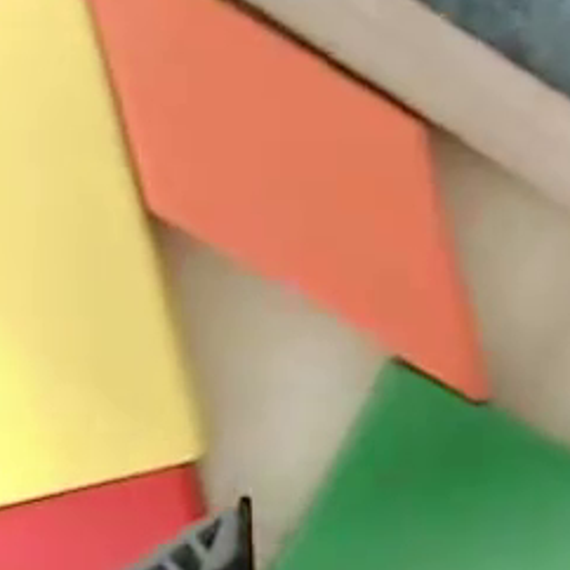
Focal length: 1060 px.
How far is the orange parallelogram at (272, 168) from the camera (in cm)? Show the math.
Physical size ≈ 2.5 cm
Opposite edges: (223, 251), (333, 67)
Size in the image = √((333 - 223)² + (251 - 67)²) = 214 px
Depth = focal length × physical size / size in the image = 1060 × 2.5 / 214 = 12.4 cm
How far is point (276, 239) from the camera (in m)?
0.129
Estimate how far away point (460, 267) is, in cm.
13.8
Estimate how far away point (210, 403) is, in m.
0.135
